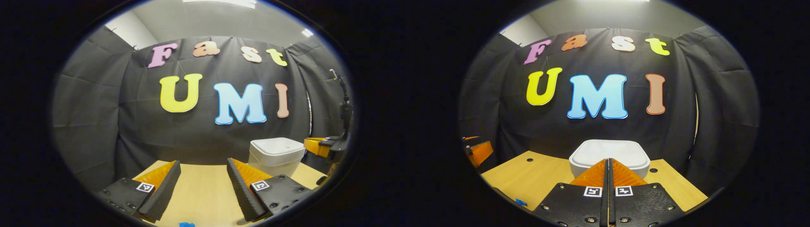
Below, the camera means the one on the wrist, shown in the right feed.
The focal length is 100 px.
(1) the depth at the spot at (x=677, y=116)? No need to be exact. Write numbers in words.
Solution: Fifty-five centimetres.
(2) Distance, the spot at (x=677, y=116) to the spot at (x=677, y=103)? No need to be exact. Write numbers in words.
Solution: Nine centimetres.
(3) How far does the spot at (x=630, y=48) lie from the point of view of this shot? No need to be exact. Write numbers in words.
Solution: Fifty-one centimetres.
